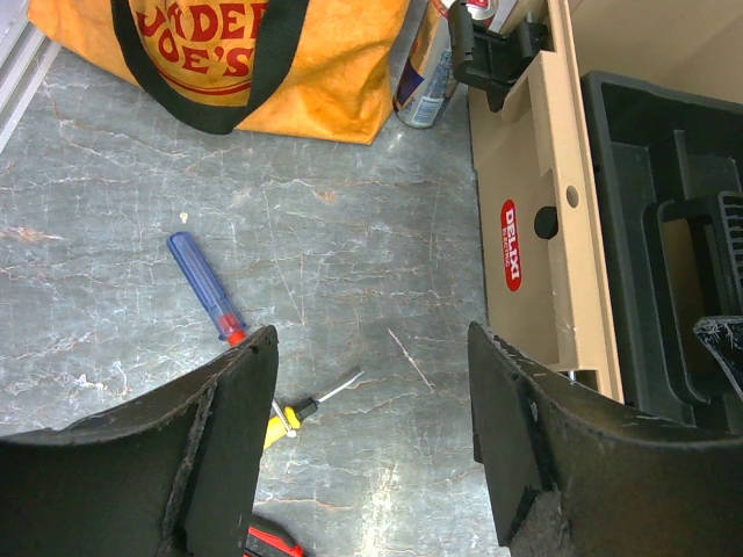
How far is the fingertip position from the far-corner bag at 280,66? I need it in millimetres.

approx 267 millimeters

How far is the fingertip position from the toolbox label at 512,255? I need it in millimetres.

approx 256 millimeters

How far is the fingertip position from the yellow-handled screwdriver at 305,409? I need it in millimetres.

approx 236 millimeters

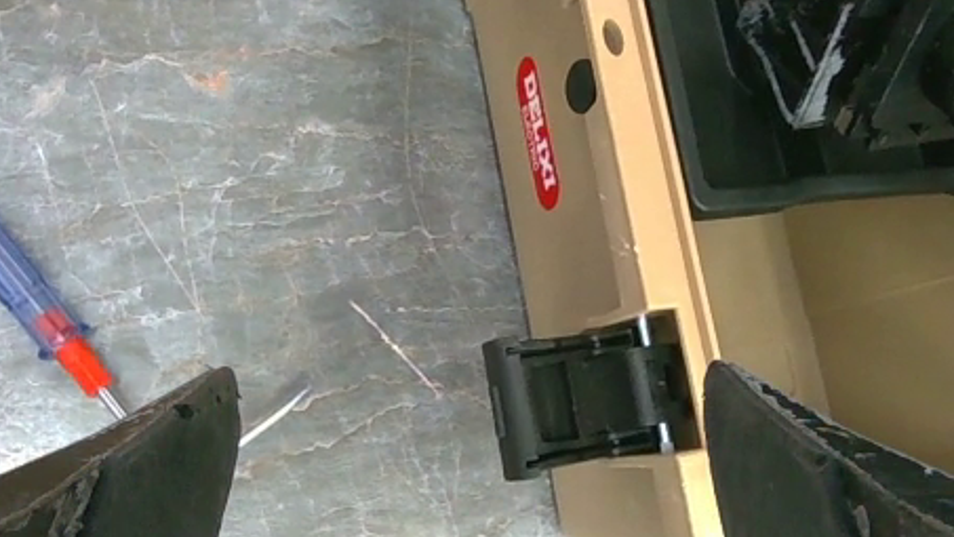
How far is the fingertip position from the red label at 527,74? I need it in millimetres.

approx 293 millimeters

